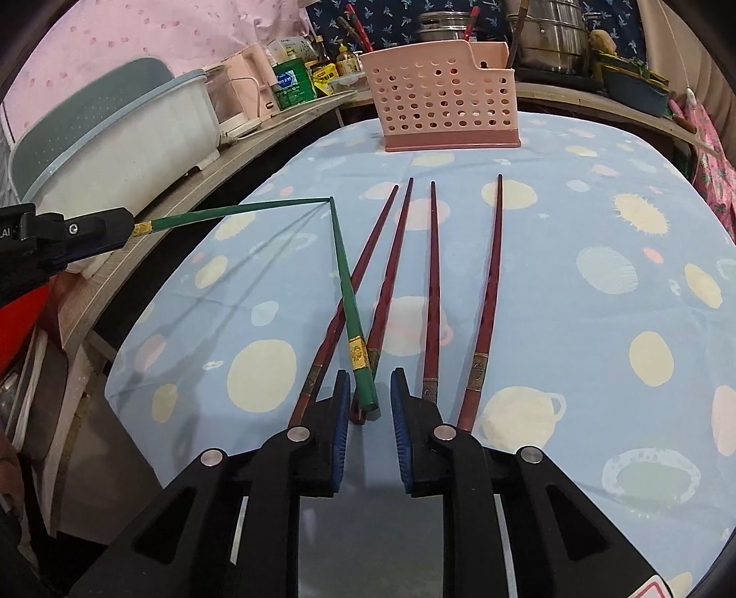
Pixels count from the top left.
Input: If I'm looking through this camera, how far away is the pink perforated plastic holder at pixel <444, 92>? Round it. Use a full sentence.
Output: The camera sees the pink perforated plastic holder at pixel <444, 92> at a depth of 26 centimetres.
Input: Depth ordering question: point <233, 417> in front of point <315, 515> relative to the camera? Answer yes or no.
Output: no
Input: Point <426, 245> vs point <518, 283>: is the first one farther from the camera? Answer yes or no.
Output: yes
